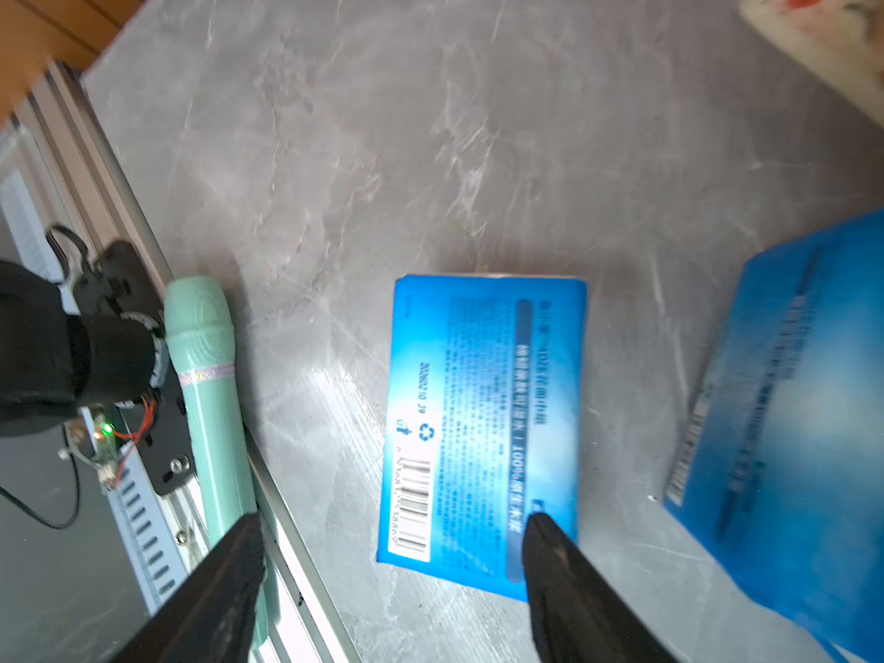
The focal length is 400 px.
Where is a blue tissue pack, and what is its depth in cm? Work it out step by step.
Location: (483, 410)
Edges: (386, 429), (579, 441)
Apparent span = √((579 − 386)² + (441 − 429)²) = 193 px
Real span ≈ 8.3 cm
Depth = focal length × real span ÷ apparent span = 400 × 8.3 ÷ 193 = 17.2 cm
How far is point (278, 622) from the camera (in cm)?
27.6
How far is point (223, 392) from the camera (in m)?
0.276
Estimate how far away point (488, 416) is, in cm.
17.6
